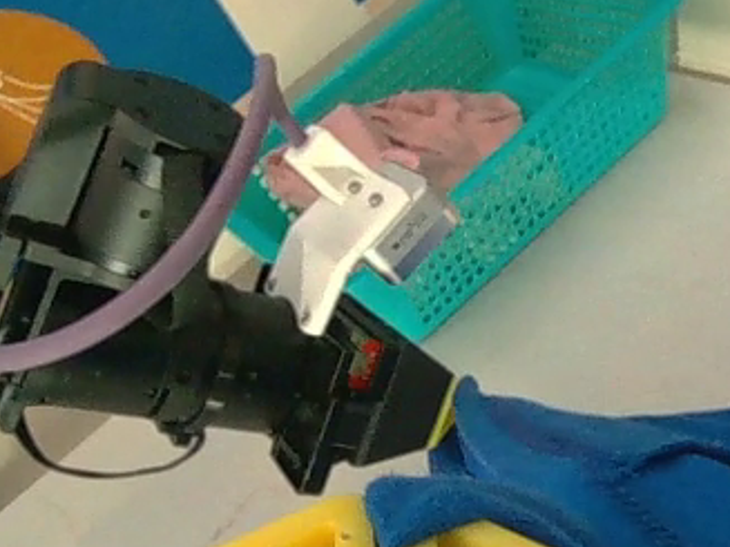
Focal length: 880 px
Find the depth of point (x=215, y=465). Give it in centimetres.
About 65.1 cm.
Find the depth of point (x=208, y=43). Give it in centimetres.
About 74.3 cm.
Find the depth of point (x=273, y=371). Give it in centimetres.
About 34.2 cm.
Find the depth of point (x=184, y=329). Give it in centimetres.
About 31.9 cm.
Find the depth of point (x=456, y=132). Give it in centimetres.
About 71.1 cm.
